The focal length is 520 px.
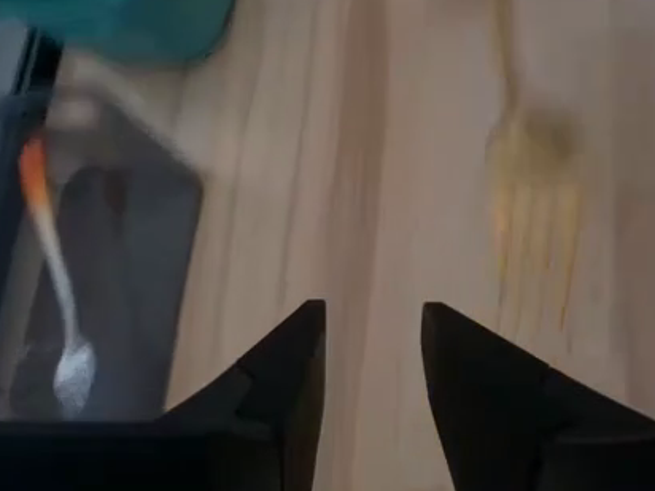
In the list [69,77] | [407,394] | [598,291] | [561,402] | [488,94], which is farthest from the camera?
[69,77]

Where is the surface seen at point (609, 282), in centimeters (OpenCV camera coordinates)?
(12.0, 1.5, 21.6)

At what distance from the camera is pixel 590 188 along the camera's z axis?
228mm

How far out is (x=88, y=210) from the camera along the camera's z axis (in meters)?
0.346

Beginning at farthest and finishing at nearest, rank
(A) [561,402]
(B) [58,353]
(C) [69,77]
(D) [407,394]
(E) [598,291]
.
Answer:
(C) [69,77] > (B) [58,353] > (D) [407,394] > (E) [598,291] > (A) [561,402]

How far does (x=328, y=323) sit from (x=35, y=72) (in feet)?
1.019

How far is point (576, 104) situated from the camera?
23.9 cm

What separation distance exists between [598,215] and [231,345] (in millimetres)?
193

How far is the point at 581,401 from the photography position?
6.4 cm

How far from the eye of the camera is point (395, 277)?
0.833ft

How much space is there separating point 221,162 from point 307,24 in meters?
0.101

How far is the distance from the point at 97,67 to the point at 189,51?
0.343ft

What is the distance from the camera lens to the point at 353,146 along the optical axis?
0.282 m

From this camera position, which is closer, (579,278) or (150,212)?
(579,278)

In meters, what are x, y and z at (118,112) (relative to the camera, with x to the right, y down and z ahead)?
(-0.107, -0.069, 0.264)

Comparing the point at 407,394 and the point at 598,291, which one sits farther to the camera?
the point at 407,394

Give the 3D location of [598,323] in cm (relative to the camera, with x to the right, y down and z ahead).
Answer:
(11.4, 3.3, 21.4)

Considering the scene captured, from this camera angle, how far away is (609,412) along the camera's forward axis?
0.061 metres

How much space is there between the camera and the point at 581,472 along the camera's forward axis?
5.2 centimetres

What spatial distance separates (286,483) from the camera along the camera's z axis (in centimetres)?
6.4

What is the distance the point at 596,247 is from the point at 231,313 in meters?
0.186

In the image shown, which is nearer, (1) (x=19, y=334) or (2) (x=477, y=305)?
(2) (x=477, y=305)

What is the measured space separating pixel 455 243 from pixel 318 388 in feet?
0.560
